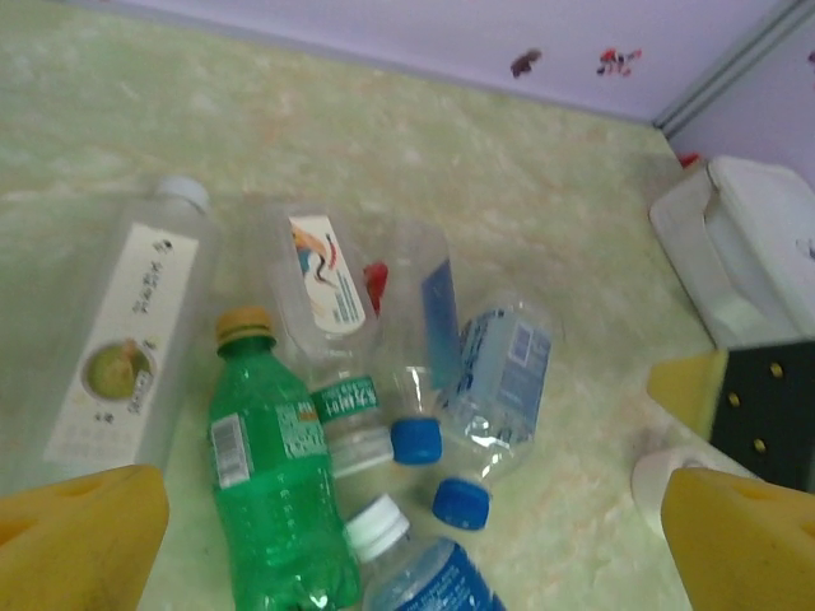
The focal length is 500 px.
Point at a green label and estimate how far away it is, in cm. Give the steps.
Position in the image: (349, 397)
Endpoints: (340, 382), (350, 414)
Span in pixels = √((350 − 340)² + (414 − 382)²) = 34 px
Physical span ≈ 1.9 cm
Distance from the camera = focal length × physical span / span in pixels = 500 × 1.9 / 34 = 27.9 cm
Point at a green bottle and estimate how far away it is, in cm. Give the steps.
Position in the image: (293, 563)
Endpoints: (215, 472), (326, 451)
Span in pixels = √((326 − 215)² + (472 − 451)²) = 113 px
Physical span ≈ 5.2 cm
Distance from the camera = focal length × physical span / span in pixels = 500 × 5.2 / 113 = 23.0 cm
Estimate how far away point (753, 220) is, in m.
0.503
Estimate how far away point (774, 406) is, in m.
0.173
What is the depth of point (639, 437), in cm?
42.5
